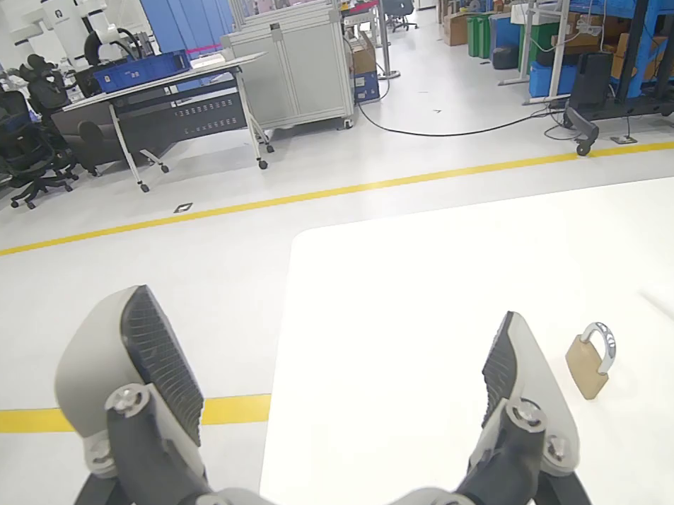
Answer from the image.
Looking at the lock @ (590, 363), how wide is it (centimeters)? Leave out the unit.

3.7

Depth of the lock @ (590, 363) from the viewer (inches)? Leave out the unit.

10.7

